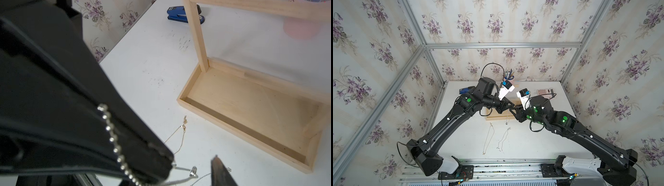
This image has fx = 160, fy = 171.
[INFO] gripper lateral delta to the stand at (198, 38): Right by 2.2 inches.
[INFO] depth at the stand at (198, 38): 15.1 inches.
